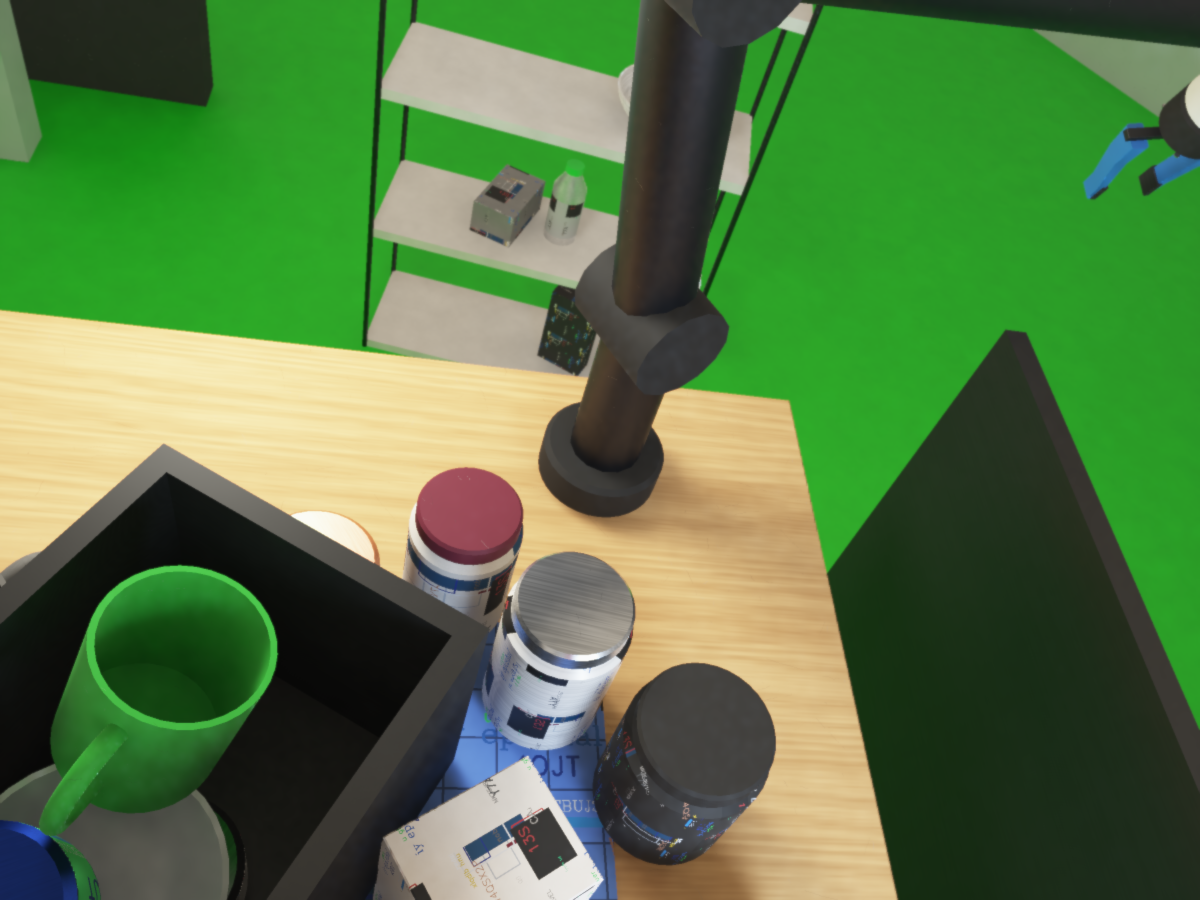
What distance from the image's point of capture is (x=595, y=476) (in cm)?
75.9

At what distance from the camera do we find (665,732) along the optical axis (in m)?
0.560

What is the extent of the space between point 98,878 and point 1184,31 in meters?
0.766

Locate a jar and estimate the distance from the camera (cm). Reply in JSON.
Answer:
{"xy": [465, 541], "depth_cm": 60.1}

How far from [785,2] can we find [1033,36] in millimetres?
3460

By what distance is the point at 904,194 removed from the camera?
2.625 metres

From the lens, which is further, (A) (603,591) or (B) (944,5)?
(A) (603,591)

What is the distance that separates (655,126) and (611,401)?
0.229 meters

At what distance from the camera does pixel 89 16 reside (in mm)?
2057

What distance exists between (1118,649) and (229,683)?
0.574 metres

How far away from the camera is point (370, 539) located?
26.90 inches

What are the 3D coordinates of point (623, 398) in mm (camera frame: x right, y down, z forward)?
(16, -36, 701)

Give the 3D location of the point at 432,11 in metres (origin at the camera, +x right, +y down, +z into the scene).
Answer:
(-0.444, -1.162, 2.683)

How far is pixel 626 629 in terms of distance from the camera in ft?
1.887

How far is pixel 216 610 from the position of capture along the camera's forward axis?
49.0 cm

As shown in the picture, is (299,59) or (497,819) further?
(299,59)

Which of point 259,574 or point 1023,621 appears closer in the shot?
point 259,574

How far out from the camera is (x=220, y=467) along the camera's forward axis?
735 millimetres
